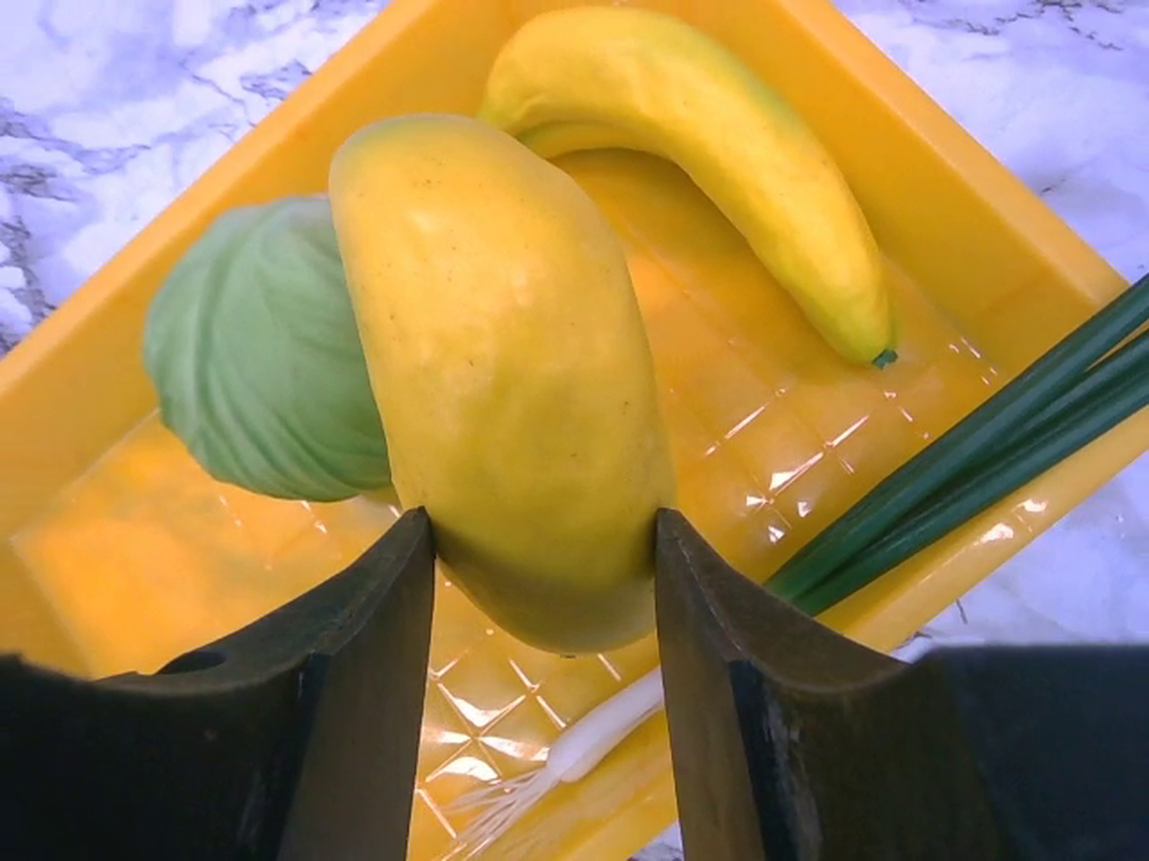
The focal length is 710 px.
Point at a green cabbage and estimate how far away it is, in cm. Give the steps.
Pixel: (254, 350)
Opposite edges: (220, 218), (287, 497)
Size in the image = √((287 - 220)² + (497 - 218)²) = 287 px
True size ≈ 8.7 cm
Depth = focal length · true size / size in the image = 710 · 8.7 / 287 = 21.5 cm
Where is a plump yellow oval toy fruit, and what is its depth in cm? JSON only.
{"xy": [505, 336], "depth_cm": 11.8}
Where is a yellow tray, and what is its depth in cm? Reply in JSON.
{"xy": [133, 560], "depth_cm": 28.6}
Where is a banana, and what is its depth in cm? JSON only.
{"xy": [587, 76], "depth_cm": 20.8}
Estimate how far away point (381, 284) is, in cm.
11.9
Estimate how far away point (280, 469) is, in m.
0.210
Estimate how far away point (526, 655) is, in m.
0.257
